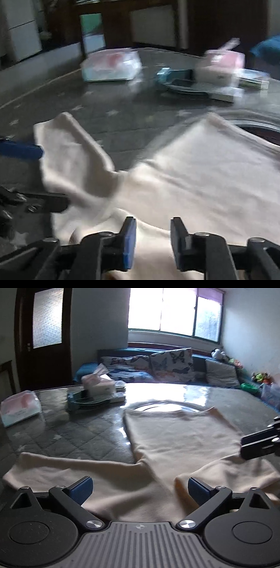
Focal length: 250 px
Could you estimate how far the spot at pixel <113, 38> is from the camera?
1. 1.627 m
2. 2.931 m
2. 2.931 m
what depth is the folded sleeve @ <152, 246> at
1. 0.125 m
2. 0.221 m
2. 0.221 m
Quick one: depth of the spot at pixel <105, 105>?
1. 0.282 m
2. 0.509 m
2. 0.509 m
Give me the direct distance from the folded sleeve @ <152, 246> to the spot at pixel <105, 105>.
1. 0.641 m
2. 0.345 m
2. 0.345 m
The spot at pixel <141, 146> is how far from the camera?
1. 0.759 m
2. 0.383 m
2. 0.383 m
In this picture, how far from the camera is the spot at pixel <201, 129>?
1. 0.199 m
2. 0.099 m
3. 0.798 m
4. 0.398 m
4. 0.398 m
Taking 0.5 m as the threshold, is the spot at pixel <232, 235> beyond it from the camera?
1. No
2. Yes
1. No
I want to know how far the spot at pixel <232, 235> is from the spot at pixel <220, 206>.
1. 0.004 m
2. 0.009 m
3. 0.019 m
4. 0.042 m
4. 0.042 m
